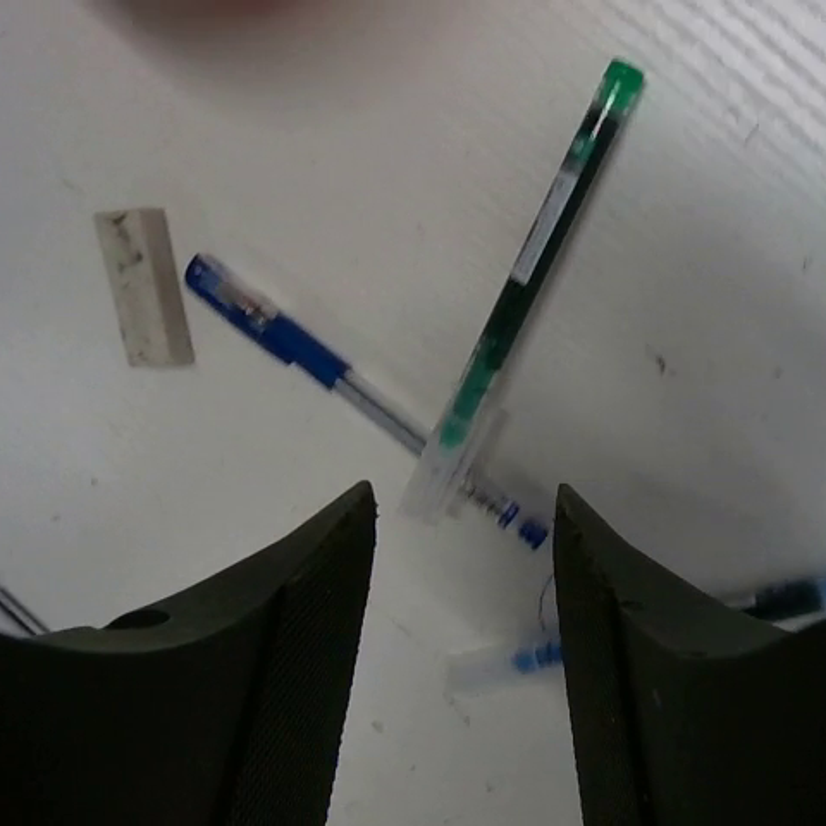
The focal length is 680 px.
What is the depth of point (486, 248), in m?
0.194
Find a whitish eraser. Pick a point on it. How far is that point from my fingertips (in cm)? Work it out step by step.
Where the fingertips would meet: pixel (462, 498), depth ≈ 14.9 cm
Whitish eraser: pixel (133, 236), depth ≈ 22.1 cm
Ahead = object depth − fingertip depth = 22.1 − 14.9 = 7.2 cm
Right of the fingertips ≈ -11.2 cm
Down from the fingertips ≈ -7.8 cm
Distance = √(ahead² + right² + down²) = √(7.2² + (-11.2)² + (-7.8)²) = 15.4 cm
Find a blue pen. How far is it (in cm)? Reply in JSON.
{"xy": [277, 334], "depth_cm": 21.9}
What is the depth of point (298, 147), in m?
0.204
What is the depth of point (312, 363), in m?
0.219
